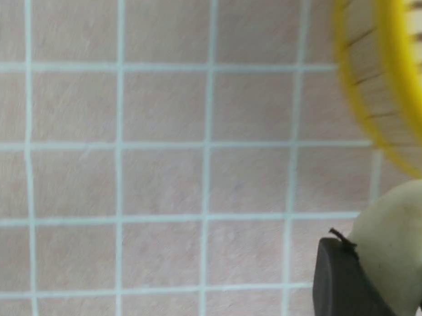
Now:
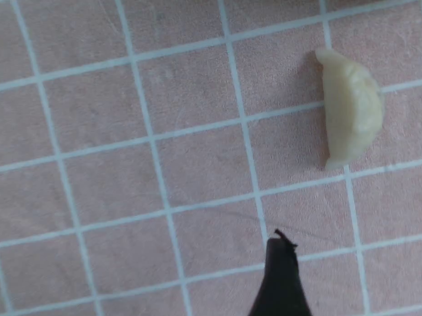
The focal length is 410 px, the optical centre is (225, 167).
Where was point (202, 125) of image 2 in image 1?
[252, 284]
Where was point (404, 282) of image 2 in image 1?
out of view
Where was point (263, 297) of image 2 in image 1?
on the gripper
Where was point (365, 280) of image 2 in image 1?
out of view
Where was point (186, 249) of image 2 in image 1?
out of view
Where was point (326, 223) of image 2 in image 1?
out of view
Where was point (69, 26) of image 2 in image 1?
[159, 179]
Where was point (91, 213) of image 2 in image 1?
out of view
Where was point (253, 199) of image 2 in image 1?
out of view
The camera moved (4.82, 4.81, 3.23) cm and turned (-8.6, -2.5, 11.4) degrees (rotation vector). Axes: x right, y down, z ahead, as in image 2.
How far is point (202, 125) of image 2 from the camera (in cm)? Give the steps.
In image 1: (252, 284)
Lens distortion: small
With the camera's turn undone = (252, 284) rotated by (8.6, 2.5, -11.4) degrees = (285, 211)
Parallax in y = 211 - 125 = 86 px
Pixels from centre = 211 - 167 = 44 px
Depth = (focal length * move down - pixels from centre * move ahead) / parallax = (410 * 4.81 - 44 * 3.23) / 86 = (1972.1 - 142.12) / 86 = 1829.98 / 86 = 21.3 cm
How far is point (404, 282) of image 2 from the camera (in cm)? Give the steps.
In image 1: out of view, so can't triangulate
Depth by eye ~ 22.9 cm
